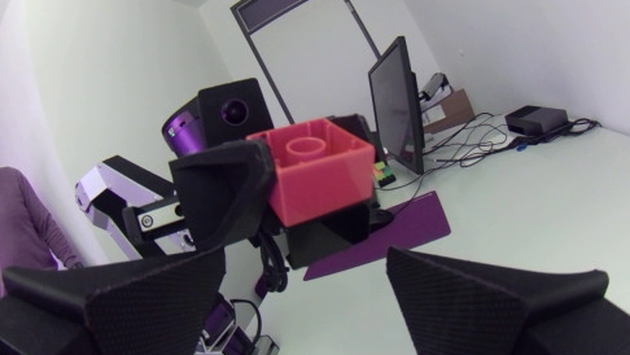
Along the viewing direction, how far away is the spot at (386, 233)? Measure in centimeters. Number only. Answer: 68.8
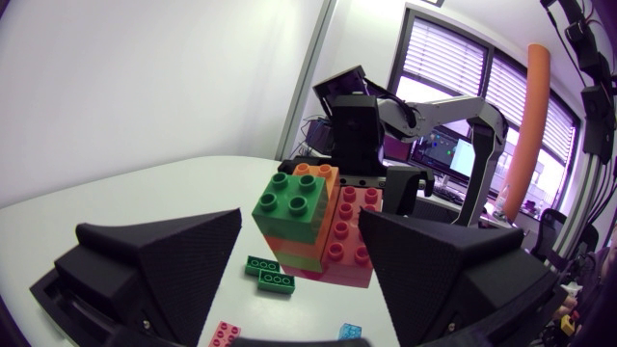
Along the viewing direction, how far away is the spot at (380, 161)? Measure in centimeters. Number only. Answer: 21.0
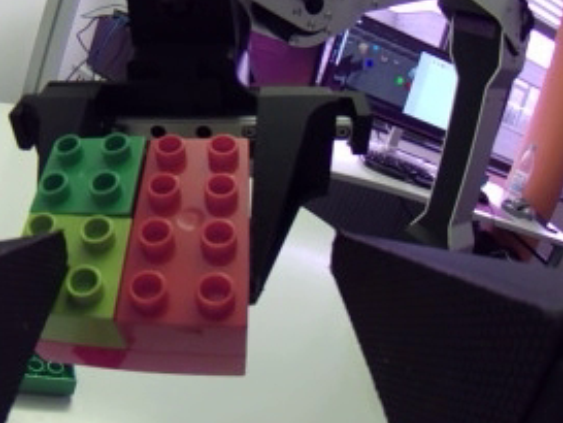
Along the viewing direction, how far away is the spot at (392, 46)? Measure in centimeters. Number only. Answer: 174.2
